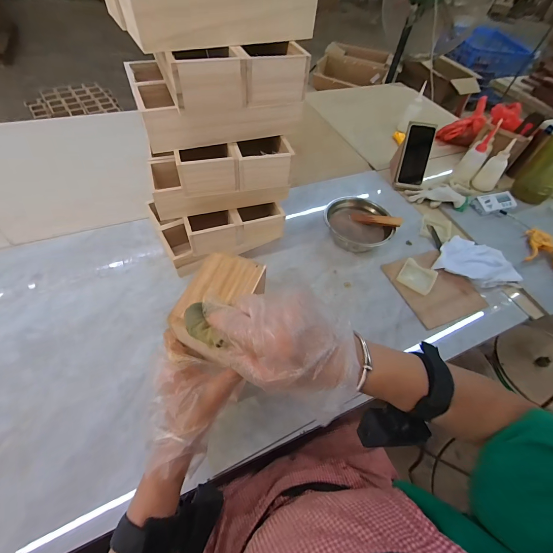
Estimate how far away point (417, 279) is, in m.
0.66
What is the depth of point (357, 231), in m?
0.68
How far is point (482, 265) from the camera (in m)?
0.69
